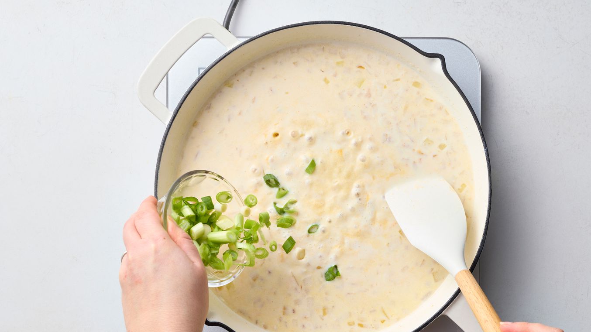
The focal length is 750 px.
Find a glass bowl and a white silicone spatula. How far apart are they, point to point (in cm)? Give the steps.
Glass bowl: at (199, 190), depth ≈ 66.5 cm
White silicone spatula: at (445, 245), depth ≈ 66.6 cm
Difference across the image ≈ 22.3 cm
Depth difference = 66.6 - 66.5 = 0.1 cm
Distance = sqrt(difference across the image^2 + depth difference^2) = sqrt(22.3^2 + 0.1^2) = 22.3 cm
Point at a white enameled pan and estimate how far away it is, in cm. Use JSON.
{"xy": [266, 47], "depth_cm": 70.1}
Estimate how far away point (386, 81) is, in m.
0.70
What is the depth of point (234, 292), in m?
0.70
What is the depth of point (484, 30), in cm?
75.5
